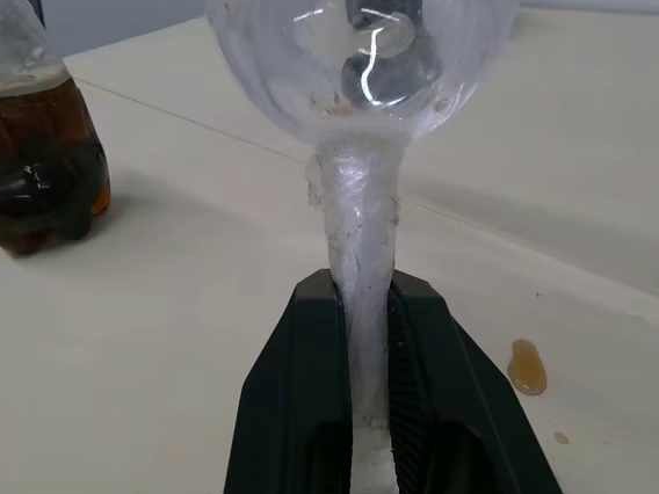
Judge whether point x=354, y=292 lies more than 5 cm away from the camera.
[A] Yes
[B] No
[A]
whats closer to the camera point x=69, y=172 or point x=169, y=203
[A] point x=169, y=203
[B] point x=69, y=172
[B]
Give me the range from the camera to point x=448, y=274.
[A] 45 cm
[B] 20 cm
[B]
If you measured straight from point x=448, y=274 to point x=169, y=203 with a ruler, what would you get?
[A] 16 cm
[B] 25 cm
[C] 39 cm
[A]
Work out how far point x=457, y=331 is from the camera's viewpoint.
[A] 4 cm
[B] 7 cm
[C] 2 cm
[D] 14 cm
[B]
